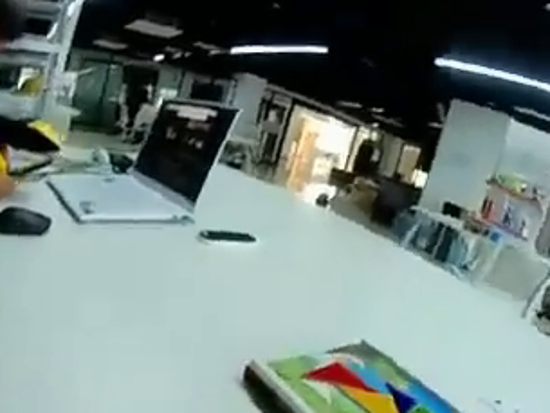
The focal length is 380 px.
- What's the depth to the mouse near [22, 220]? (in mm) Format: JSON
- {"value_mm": 497}
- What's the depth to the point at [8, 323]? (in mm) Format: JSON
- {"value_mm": 293}
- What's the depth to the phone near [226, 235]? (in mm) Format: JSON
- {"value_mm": 725}
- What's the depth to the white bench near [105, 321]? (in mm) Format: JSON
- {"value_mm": 354}
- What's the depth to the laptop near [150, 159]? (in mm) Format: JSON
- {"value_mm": 946}
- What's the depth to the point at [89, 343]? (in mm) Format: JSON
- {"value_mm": 311}
